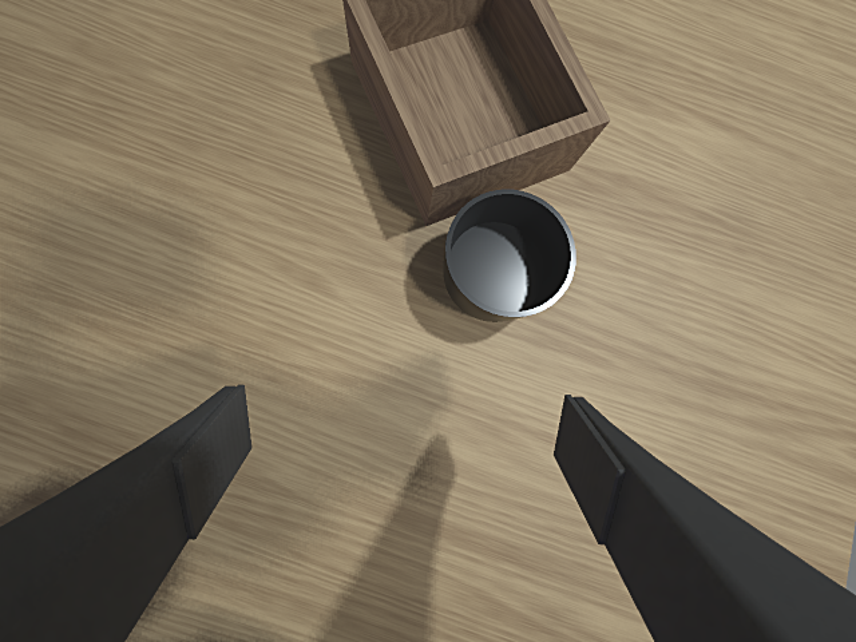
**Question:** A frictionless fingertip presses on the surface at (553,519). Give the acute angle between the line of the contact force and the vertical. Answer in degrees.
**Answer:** 0

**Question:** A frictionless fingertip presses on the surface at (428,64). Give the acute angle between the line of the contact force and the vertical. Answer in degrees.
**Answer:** 0

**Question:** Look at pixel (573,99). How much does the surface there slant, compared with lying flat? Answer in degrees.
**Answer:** 89

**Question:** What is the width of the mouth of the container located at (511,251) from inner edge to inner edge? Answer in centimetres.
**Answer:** 3.8

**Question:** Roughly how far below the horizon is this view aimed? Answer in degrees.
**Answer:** 80

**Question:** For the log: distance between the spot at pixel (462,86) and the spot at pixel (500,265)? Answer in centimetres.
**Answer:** 7.1

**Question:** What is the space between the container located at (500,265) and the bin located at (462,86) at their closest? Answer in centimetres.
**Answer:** 0.5

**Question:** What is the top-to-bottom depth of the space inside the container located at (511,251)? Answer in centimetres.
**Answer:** 1.9

